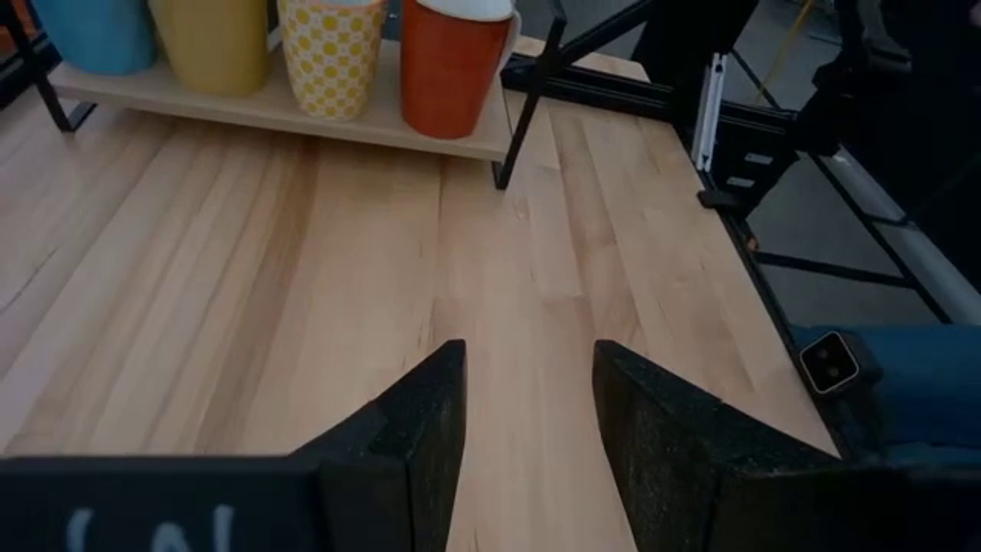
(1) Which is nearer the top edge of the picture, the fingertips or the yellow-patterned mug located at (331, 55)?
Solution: The yellow-patterned mug located at (331, 55) is closer to the top edge than the fingertips.
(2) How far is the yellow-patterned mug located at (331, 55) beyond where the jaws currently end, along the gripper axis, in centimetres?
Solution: About 34.8 cm.
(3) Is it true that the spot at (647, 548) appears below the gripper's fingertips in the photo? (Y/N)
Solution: Y.
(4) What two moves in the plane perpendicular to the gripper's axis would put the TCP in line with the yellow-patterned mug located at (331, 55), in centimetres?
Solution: The gripper should go 14.5 cm left and 9.1 cm up.
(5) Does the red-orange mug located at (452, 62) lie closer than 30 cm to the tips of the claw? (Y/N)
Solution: N
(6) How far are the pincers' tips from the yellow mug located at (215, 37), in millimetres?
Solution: It's 441 mm.
